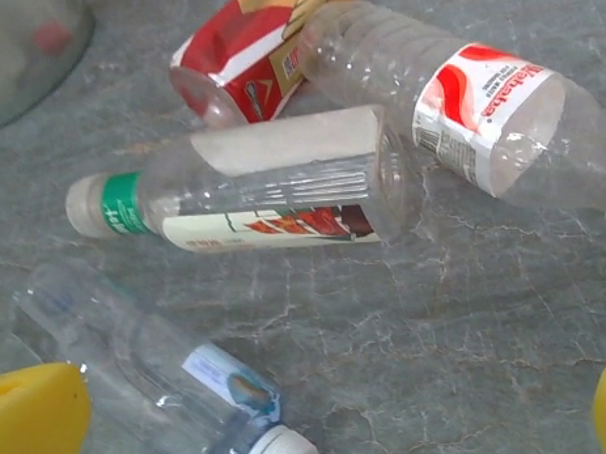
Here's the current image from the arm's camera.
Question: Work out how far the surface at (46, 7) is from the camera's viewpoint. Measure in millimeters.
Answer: 455 millimeters

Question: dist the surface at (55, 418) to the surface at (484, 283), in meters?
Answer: 0.210 meters

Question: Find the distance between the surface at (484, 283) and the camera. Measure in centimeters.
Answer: 25.3 centimeters

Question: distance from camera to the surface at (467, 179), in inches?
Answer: 10.5 inches

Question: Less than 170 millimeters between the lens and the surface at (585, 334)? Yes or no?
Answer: no

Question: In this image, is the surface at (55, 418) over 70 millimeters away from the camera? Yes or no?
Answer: yes

